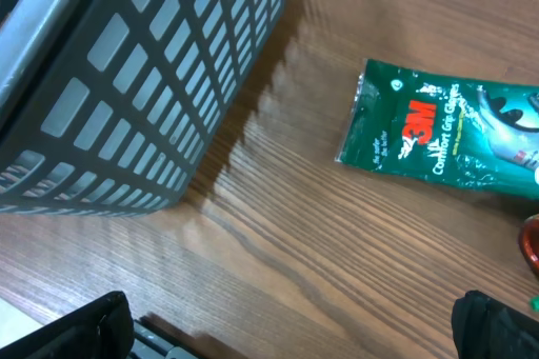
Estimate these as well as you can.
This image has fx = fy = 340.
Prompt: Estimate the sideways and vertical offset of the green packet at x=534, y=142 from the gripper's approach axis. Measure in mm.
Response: Move 238mm right and 35mm down.

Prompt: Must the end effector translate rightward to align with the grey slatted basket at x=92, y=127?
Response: No.

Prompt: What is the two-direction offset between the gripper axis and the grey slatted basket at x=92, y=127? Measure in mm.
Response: Go 106mm left and 24mm up.

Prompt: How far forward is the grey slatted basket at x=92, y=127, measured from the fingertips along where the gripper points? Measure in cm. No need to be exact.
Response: 10cm ahead.

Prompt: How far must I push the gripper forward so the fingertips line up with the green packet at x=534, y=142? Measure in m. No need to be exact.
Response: Roughly 0.26m ahead of the tips.

